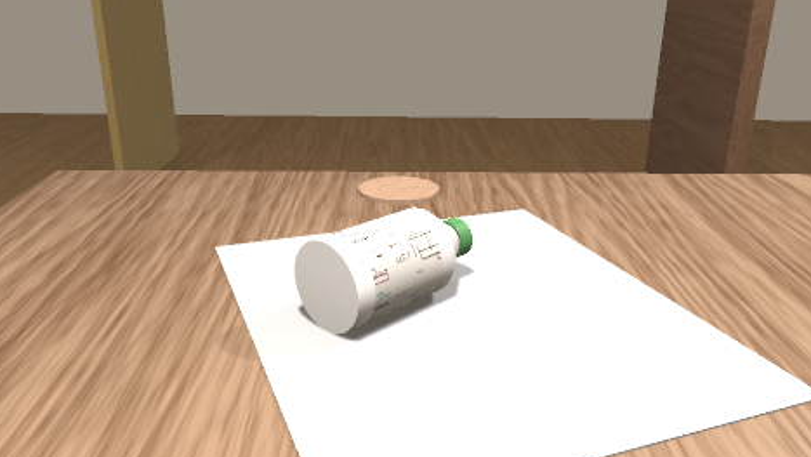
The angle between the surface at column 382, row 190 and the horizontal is 1 deg.
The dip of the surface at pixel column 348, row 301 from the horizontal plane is 90 deg.
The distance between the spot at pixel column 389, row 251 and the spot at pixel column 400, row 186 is 315 millimeters.
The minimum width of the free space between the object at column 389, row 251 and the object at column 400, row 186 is 174 millimeters.
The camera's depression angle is 20 deg.
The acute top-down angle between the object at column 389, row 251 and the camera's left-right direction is 46 deg.
